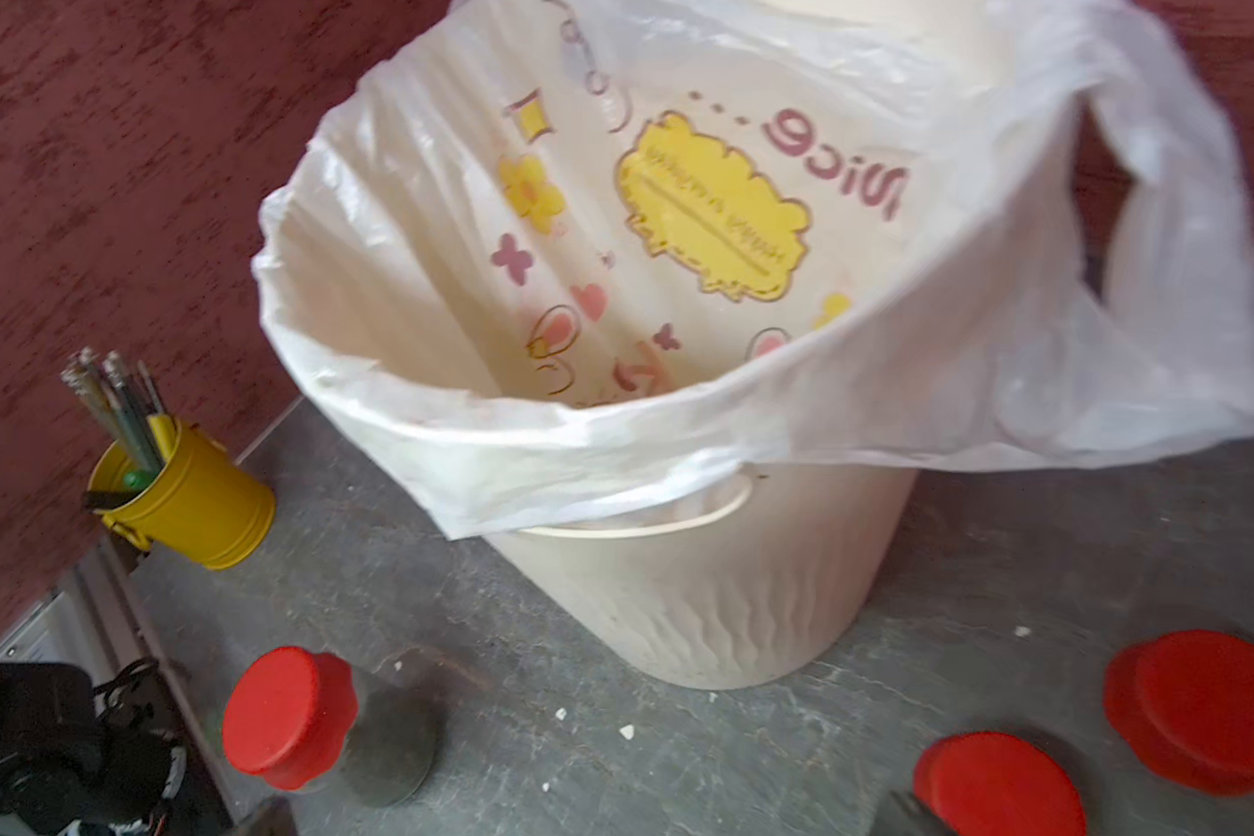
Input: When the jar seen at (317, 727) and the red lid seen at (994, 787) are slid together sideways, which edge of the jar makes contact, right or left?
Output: right
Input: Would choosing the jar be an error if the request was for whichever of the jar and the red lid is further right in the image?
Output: yes
